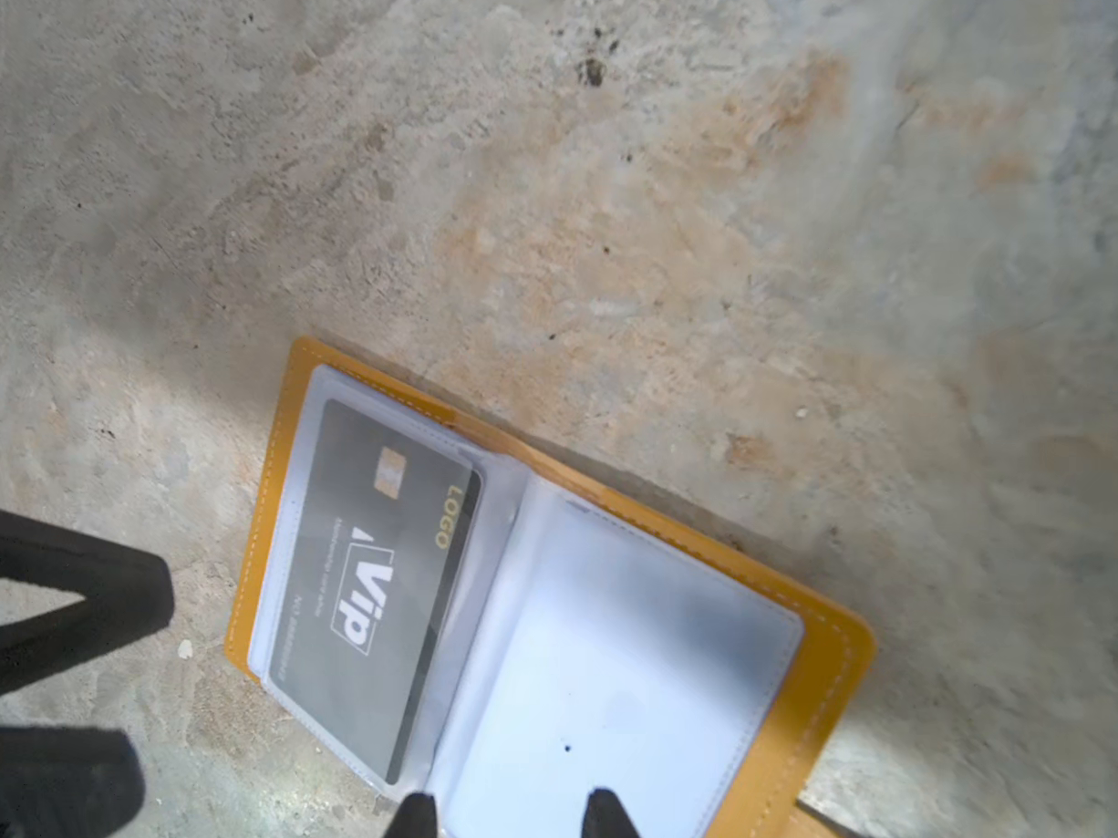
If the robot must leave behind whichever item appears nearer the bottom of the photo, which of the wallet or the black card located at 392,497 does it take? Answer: the black card
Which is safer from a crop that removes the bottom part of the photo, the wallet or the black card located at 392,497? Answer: the black card
